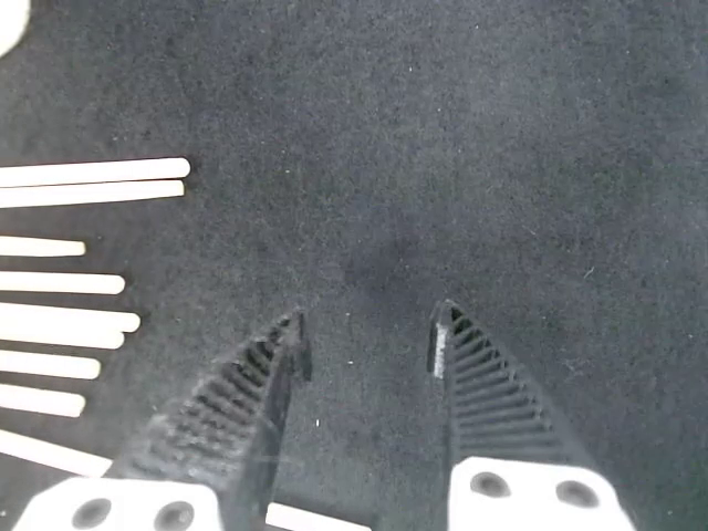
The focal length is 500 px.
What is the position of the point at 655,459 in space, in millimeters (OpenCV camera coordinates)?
(101, 66, 165)

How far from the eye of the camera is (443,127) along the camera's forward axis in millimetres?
161

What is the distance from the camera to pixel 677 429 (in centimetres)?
16.4

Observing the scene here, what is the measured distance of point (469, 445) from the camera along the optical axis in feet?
0.28

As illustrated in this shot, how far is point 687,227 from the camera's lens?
16.3 cm

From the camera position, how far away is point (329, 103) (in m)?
0.16

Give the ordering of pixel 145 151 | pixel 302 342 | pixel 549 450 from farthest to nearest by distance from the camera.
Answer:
pixel 145 151 > pixel 302 342 > pixel 549 450

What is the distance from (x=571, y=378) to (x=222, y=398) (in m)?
0.12

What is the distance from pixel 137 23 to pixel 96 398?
0.12m

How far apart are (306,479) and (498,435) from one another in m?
0.09

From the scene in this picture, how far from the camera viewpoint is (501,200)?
0.531 feet

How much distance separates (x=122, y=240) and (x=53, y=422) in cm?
6.1

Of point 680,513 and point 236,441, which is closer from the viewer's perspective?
point 236,441

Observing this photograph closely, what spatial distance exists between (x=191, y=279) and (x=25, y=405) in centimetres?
6.6

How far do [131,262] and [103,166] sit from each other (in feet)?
0.10

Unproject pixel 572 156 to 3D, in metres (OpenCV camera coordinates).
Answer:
(0.072, -0.033, 0.162)

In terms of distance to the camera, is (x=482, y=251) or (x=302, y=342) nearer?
(x=302, y=342)

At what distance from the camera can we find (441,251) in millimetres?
162

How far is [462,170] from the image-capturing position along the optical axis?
0.529ft

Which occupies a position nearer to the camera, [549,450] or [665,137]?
[549,450]

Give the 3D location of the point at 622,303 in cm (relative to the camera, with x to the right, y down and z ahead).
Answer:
(8.9, 1.5, 16.4)

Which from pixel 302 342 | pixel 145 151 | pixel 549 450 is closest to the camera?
pixel 549 450

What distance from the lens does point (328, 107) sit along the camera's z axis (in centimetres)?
16.0
